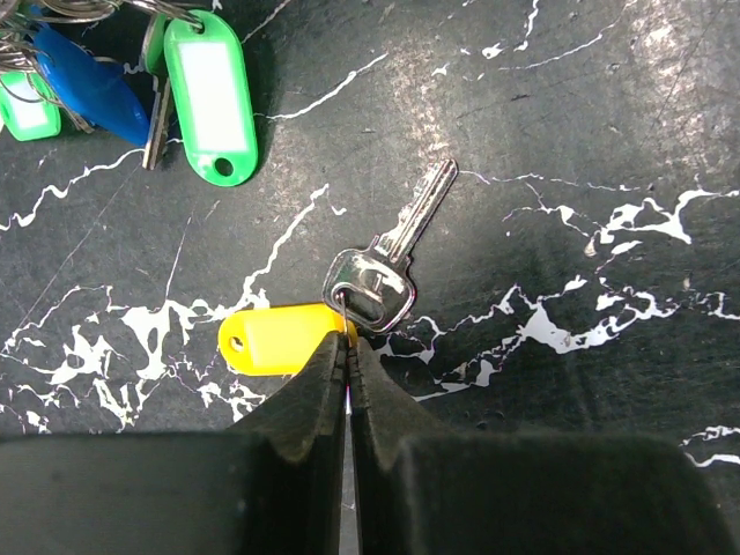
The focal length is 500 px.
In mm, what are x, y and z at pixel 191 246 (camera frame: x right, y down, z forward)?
(-60, -10, 166)

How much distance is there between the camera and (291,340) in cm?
15.2

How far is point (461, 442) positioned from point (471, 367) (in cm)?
11.1

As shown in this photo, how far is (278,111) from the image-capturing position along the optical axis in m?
0.147

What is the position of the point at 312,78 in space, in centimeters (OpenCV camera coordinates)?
(-1.6, -5.7, 14.2)

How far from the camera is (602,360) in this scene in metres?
0.130

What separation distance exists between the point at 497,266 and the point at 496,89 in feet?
0.148

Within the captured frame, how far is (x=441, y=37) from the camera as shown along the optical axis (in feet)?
0.424

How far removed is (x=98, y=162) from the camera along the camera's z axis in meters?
0.173

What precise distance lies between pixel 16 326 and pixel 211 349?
0.098m

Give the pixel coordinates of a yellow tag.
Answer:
[273, 339]

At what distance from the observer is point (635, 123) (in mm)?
119

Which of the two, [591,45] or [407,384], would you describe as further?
[407,384]

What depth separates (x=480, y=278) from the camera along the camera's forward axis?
13.6 centimetres

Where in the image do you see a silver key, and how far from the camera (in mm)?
(394, 249), 143 mm

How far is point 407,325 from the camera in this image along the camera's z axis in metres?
0.145

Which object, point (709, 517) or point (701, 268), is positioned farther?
point (701, 268)

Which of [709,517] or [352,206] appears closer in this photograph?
[709,517]

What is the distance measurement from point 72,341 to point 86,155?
7.3 cm
